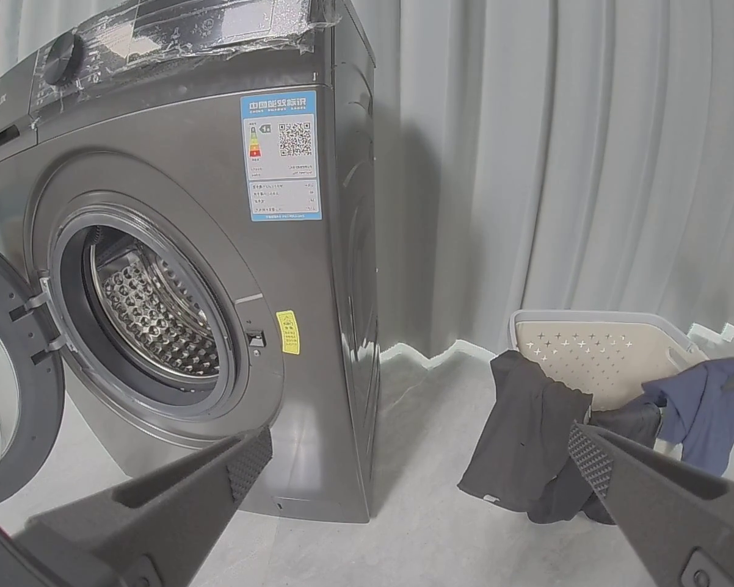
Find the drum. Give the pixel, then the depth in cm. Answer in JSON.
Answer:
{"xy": [152, 303], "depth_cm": 66.6}

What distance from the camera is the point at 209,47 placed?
203 mm

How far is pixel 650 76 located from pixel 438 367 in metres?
1.069

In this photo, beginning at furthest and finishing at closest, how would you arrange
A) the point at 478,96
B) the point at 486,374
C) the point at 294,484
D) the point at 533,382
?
the point at 486,374 → the point at 478,96 → the point at 294,484 → the point at 533,382

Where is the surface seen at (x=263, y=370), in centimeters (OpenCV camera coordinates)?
(-12.5, 9.2, 37.5)

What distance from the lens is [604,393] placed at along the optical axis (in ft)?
2.021

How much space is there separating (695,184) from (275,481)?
1363 millimetres

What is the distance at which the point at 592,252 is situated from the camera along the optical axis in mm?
829

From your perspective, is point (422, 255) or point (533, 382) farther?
point (422, 255)

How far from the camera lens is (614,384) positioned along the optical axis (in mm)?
599

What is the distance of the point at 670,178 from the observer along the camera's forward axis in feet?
2.155

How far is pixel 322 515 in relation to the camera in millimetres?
545

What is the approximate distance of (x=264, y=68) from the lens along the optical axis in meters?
0.216

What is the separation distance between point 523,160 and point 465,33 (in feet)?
1.137

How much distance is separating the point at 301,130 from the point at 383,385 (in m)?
0.796

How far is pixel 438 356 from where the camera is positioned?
1.014 metres

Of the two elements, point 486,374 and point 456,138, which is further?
point 486,374

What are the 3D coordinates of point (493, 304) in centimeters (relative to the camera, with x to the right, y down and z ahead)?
(38.2, 3.8, 91.9)
